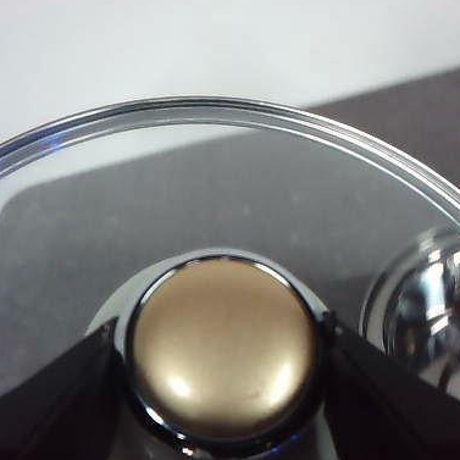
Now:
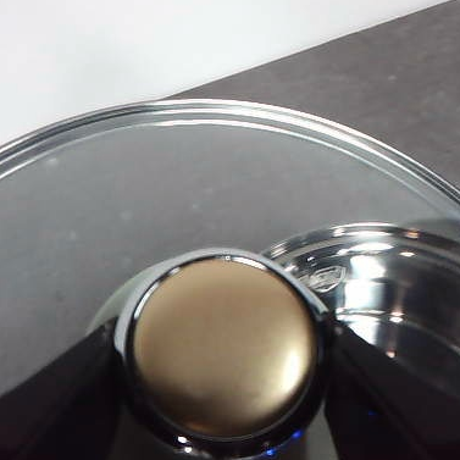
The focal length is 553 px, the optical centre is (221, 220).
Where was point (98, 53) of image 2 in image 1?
[283, 53]
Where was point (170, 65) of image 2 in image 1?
[347, 67]
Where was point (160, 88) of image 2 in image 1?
[335, 89]
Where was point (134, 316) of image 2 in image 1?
moved
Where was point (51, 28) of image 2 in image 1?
[247, 29]
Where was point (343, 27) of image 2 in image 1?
out of view
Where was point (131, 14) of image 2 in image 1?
[318, 18]
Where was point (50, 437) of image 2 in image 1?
on the gripper
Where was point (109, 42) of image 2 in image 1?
[294, 43]
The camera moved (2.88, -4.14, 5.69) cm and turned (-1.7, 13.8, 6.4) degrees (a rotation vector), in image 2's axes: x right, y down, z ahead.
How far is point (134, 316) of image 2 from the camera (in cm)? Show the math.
Match in image 1: it moved, so can't triangulate
Estimated depth ≈ 11.4 cm
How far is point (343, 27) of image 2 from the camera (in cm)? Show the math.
Match in image 1: out of view, so can't triangulate
Estimated depth ≈ 81.2 cm
